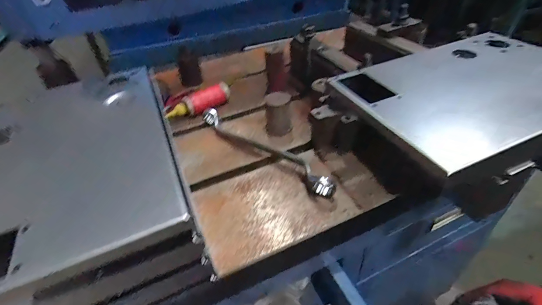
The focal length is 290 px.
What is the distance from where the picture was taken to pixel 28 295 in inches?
8.15

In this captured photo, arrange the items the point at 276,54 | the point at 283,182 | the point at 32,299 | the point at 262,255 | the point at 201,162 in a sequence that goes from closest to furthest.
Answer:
the point at 32,299
the point at 262,255
the point at 283,182
the point at 201,162
the point at 276,54

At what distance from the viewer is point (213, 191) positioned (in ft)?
1.410

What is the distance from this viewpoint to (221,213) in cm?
39.5

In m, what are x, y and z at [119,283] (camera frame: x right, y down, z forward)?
(-0.126, 0.109, 0.242)

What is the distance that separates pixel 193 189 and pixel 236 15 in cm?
88.7

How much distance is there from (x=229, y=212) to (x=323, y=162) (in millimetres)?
164

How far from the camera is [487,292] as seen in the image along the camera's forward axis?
291 mm

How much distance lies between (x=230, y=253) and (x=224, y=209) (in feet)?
0.232

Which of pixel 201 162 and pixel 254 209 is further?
pixel 201 162

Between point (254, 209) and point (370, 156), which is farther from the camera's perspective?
point (370, 156)

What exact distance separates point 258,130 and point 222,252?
248mm

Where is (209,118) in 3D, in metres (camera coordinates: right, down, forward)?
(-0.118, -0.066, 0.556)

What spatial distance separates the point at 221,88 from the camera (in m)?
0.588

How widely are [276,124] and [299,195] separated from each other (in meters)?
0.159

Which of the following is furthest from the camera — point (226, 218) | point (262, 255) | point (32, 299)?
point (226, 218)

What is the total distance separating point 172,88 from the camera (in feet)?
2.467

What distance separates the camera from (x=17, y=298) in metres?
0.205

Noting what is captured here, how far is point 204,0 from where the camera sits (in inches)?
54.72

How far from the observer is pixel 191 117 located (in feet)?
1.823

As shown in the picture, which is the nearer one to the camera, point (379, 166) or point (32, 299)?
point (32, 299)

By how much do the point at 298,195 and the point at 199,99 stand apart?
288mm

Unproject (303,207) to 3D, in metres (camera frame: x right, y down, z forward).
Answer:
(0.043, 0.075, 0.392)
